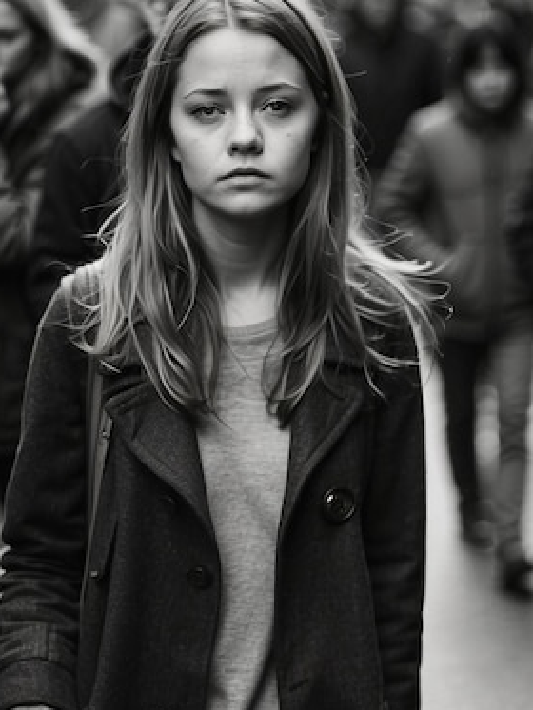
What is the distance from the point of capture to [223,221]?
98.9 inches

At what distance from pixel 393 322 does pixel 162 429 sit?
0.40 meters

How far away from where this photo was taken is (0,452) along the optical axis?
4433 millimetres

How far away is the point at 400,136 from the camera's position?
32.7 ft

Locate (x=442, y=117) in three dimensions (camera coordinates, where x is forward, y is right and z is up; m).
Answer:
(7.24, 0.73, 0.98)

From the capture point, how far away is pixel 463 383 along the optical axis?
7181mm

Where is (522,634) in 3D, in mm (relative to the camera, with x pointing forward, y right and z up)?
(6059, 878, -960)

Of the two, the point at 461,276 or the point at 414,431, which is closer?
the point at 414,431

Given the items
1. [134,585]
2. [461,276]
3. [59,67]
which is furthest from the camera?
[461,276]

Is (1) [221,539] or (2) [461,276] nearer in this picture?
(1) [221,539]

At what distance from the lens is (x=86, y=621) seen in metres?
2.39

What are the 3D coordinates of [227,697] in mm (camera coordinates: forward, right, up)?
(2346, -51, -452)

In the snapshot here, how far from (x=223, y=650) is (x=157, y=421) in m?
0.32

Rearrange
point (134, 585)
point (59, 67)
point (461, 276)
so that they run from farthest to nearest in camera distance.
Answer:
point (461, 276) → point (59, 67) → point (134, 585)

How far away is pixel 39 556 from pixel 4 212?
76.6 inches

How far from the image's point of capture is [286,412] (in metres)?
2.40

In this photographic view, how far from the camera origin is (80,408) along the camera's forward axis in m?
2.47

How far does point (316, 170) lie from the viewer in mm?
2555

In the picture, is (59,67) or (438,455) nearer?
(59,67)

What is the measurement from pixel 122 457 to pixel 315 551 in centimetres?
29

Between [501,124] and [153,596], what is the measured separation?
16.8 ft

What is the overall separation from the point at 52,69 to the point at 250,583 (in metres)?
2.45

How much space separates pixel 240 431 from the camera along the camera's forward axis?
7.93 feet
